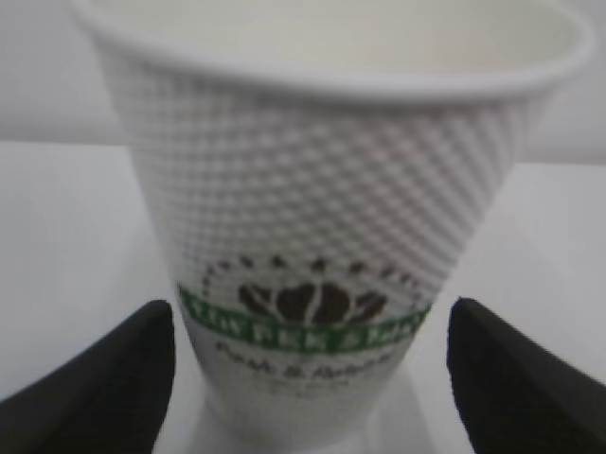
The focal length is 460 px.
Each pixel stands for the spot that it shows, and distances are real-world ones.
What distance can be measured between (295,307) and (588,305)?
159 mm

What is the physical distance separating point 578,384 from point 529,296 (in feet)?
0.39

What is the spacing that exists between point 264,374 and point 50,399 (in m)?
0.04

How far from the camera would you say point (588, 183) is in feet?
0.89

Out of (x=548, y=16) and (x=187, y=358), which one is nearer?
(x=187, y=358)

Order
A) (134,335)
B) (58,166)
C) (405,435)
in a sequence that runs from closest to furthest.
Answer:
1. (134,335)
2. (405,435)
3. (58,166)

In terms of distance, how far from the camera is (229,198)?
0.07 meters

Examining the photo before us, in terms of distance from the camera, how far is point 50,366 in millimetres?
147

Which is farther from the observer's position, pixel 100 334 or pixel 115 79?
pixel 115 79

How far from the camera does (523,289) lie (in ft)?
0.63

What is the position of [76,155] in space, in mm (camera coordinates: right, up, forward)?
(-123, 30, 254)

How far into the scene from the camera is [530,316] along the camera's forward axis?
0.18 metres

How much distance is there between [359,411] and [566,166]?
0.23 metres

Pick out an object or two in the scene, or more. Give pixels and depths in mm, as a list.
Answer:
- paper cup [323,207]: 66 mm

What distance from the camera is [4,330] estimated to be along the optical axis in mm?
157

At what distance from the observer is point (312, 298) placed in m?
0.08

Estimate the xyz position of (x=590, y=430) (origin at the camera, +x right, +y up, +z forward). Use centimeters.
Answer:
(4.0, -3.1, 6.5)

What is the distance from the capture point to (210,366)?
0.371 ft
